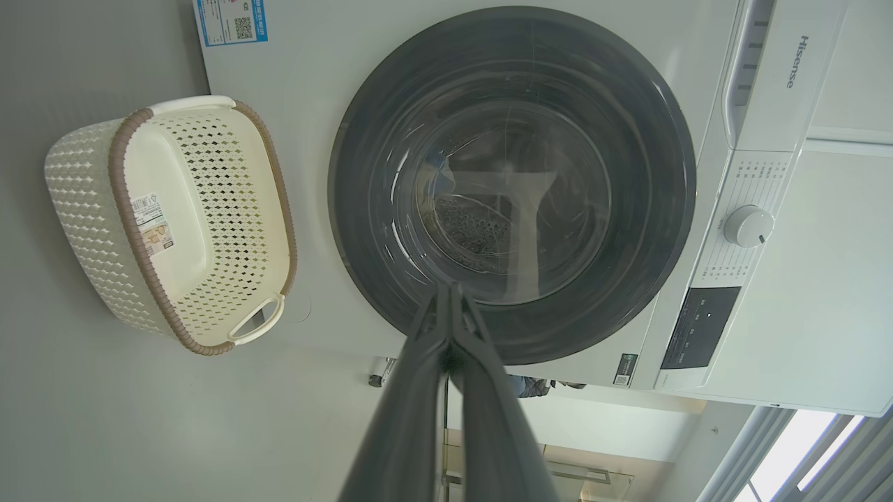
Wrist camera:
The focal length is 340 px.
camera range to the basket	28.2 centimeters
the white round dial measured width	5.1 centimeters
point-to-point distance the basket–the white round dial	68.8 centimeters
